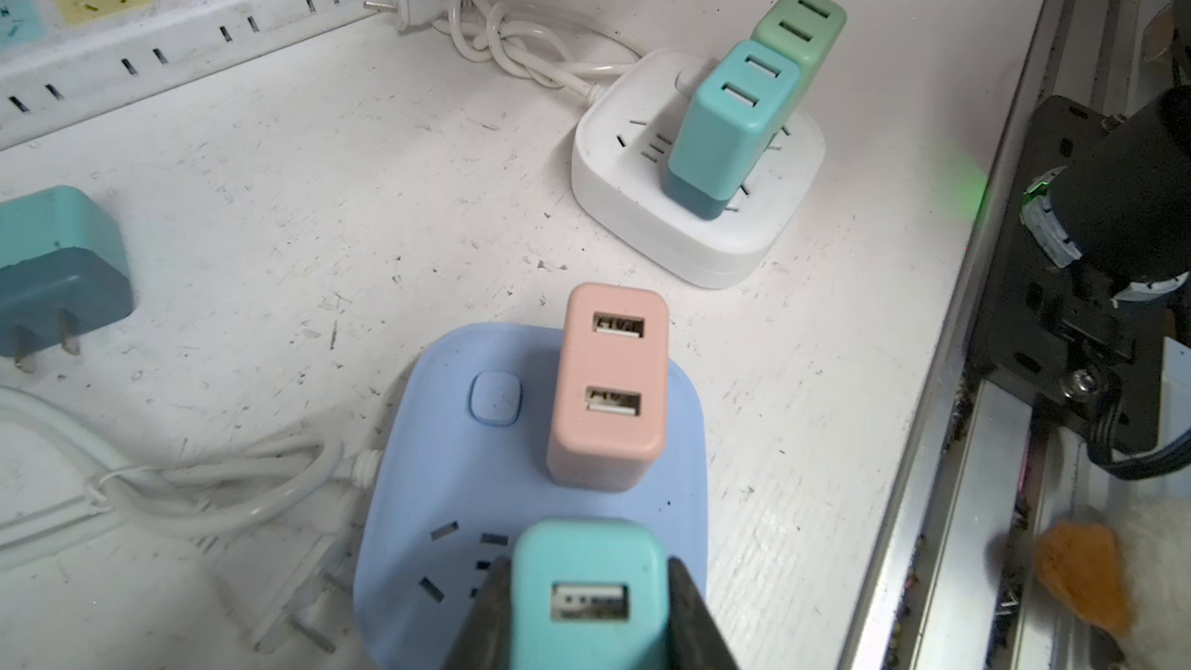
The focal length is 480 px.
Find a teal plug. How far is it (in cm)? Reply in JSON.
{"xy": [36, 266], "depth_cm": 16.2}
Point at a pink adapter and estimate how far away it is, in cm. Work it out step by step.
Location: (609, 425)
Endpoints: (557, 381), (666, 396)
Size in the image = sqrt((666 - 557)**2 + (396 - 381)**2) = 110 px
Physical size ~ 2.5 cm
Distance = focal length * physical size / size in the image = 480 * 2.5 / 110 = 10.9 cm
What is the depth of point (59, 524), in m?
0.152
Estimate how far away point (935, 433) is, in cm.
19.6
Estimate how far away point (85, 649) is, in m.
0.140
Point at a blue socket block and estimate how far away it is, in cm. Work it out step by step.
Location: (733, 116)
Endpoints: (691, 101), (762, 151)
Size in the image = sqrt((762 - 691)**2 + (151 - 101)**2) = 87 px
Physical size ~ 2.8 cm
Distance = focal length * physical size / size in the image = 480 * 2.8 / 87 = 15.4 cm
